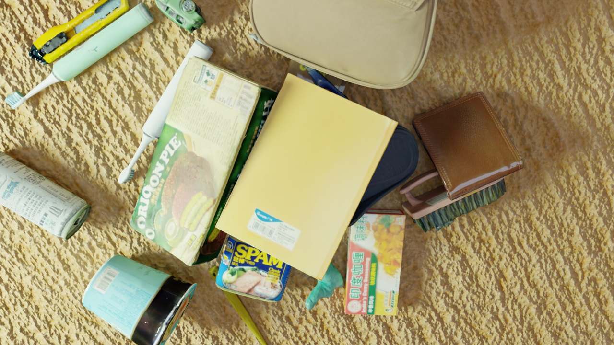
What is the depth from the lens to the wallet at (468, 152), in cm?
57.8
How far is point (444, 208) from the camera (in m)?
0.572
